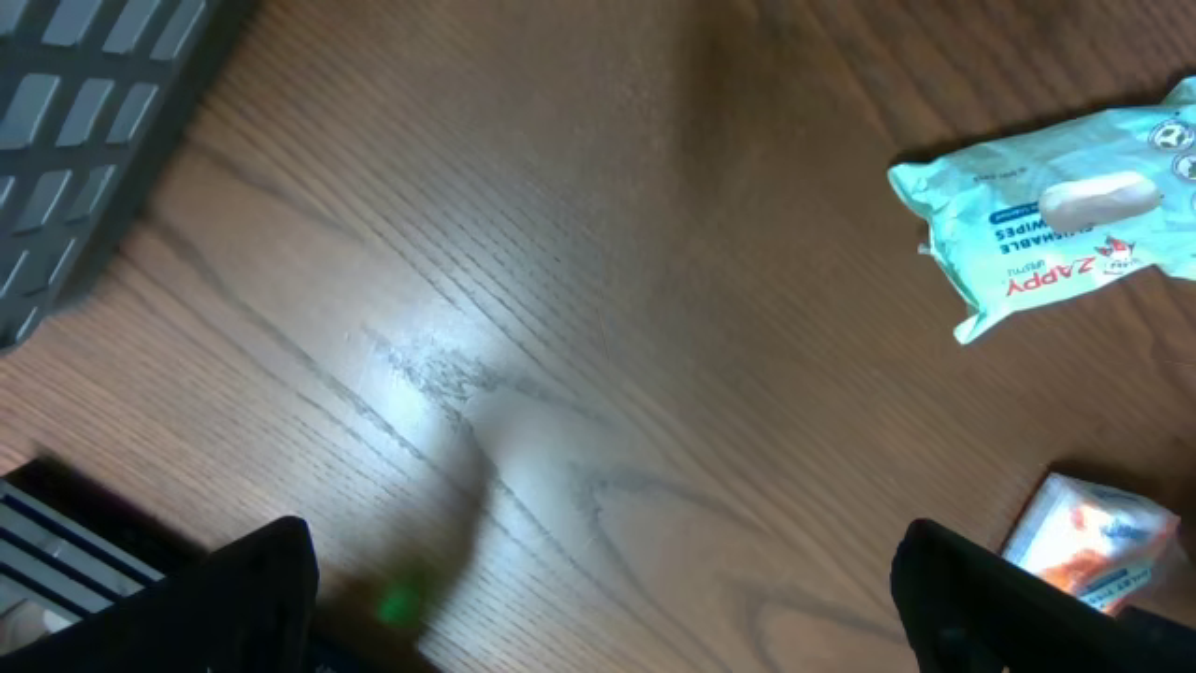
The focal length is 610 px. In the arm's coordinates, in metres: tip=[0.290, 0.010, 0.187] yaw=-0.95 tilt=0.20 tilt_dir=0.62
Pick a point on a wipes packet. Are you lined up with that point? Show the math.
Wipes packet: at (1019, 264)
Going straight down, the gripper lands at: (600, 303)
Error right in the picture: about 0.165 m
Error up in the picture: about 0.027 m
Picture right, in the arm's axes = (cos(yaw), sin(yaw)) = (cos(-0.95), sin(-0.95)) = (0.582, -0.813)
Picture up, in the arm's axes = (-sin(yaw), cos(yaw)) = (0.813, 0.582)
Move = error right * picture right + error up * picture up = 0.165 * (0.582, -0.813) + 0.027 * (0.813, 0.582) = (0.118, -0.118) m
New position = tip + move = (0.290, 0.010) + (0.118, -0.118) = (0.408, -0.108) m
Distance to move = sqrt(0.118^2 + (-0.118)^2) = 0.167 m
Lined up (within 0.02 m)? 0.167 >= 0.02, so no
